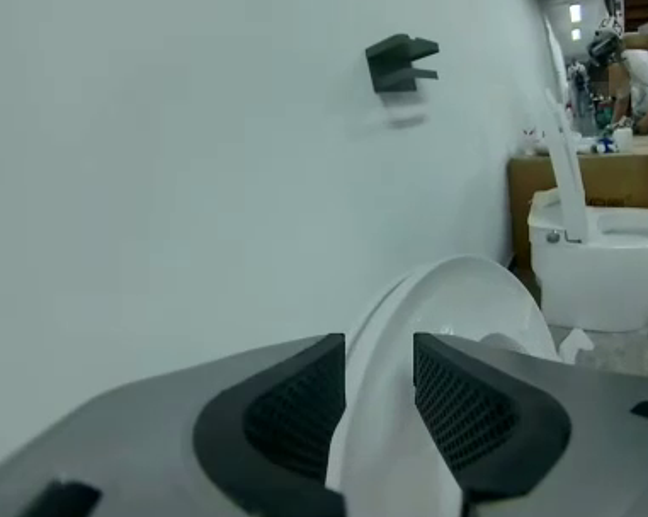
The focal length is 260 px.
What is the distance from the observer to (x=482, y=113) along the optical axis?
2.521 ft

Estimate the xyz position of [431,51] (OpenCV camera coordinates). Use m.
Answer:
(0.224, -0.464, 0.426)

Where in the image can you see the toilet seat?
(449, 305)

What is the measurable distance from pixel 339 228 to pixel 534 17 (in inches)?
142.88

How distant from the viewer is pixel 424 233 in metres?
0.63

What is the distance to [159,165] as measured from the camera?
0.29m

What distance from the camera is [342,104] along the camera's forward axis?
422 mm

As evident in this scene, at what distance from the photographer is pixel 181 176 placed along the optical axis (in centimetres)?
30.9

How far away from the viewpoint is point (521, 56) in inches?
43.03

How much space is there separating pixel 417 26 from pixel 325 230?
620 mm

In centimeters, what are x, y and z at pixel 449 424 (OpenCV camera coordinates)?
(4.5, 6.6, 8.6)

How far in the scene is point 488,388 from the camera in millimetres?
64

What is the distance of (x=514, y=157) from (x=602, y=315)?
84.1cm

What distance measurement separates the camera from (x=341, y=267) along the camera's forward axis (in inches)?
19.28

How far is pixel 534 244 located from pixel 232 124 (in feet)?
3.19

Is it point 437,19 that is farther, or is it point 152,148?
point 437,19

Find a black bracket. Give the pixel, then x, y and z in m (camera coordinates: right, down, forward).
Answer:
[402, 58], at (0.156, -0.440, 0.441)

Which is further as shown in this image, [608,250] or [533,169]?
[533,169]

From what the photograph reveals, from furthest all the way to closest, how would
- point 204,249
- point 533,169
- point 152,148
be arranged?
point 533,169
point 204,249
point 152,148
